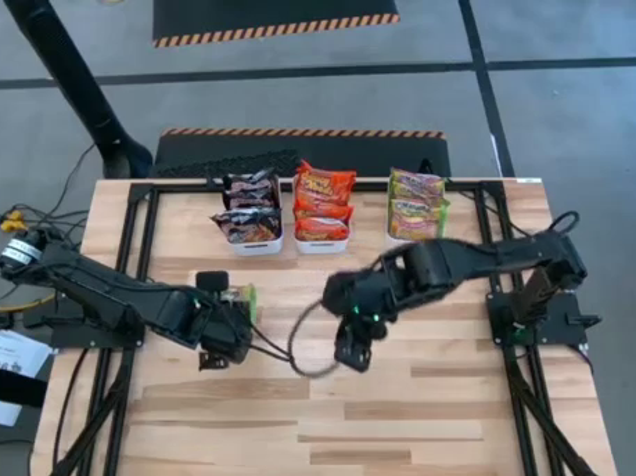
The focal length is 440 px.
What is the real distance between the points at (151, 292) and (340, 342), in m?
0.291
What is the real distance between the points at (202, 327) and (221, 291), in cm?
13.6
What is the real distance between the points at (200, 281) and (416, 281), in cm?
43.1
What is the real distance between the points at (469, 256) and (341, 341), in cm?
22.2
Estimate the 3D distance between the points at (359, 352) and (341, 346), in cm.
2.9
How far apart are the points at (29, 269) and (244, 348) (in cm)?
34.0
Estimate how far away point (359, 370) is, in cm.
66.2
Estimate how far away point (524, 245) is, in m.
0.606
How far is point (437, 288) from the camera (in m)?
0.563
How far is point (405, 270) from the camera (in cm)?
62.8
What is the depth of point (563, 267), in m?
0.632
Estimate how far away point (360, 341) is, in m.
0.670
